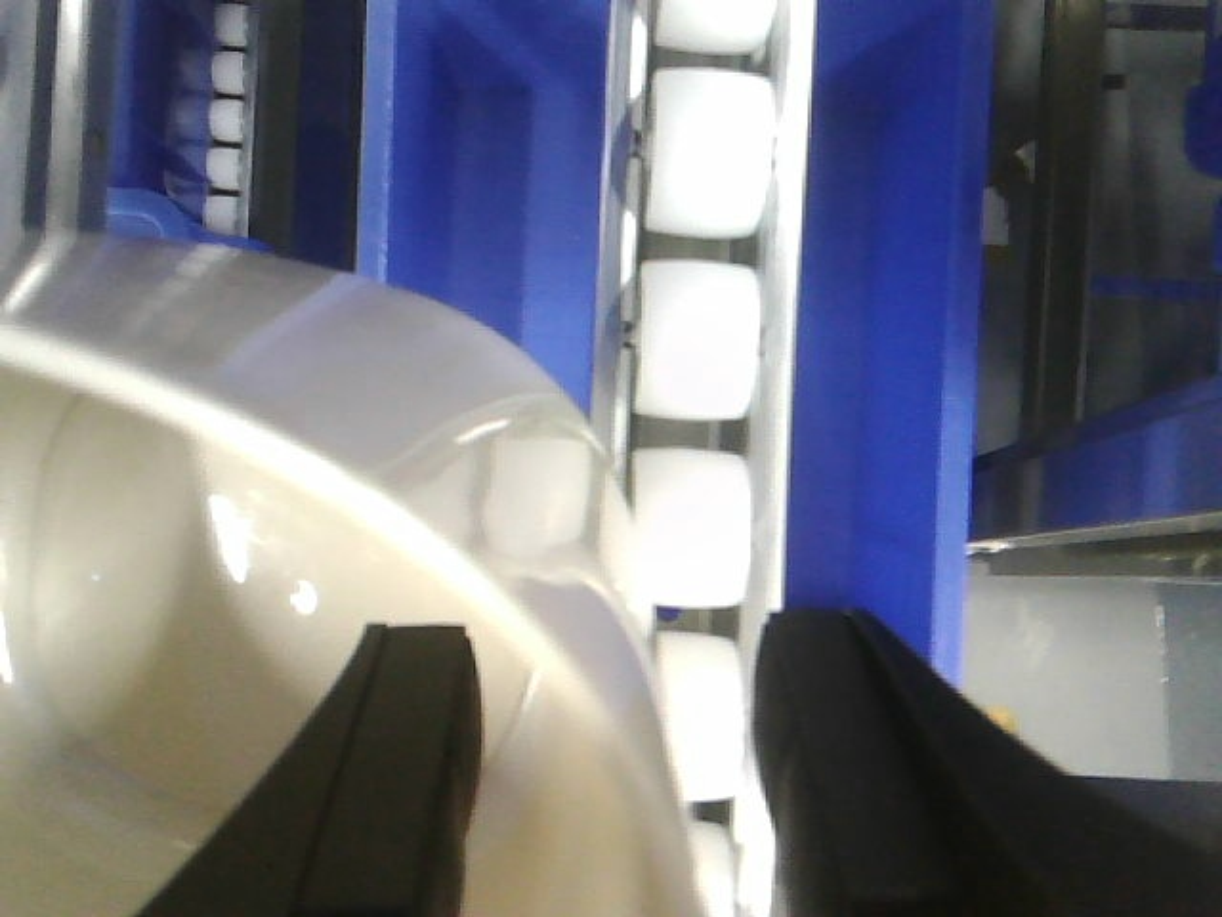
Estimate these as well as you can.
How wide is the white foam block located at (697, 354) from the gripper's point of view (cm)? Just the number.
2.4

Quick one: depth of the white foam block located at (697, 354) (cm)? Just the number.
18.8

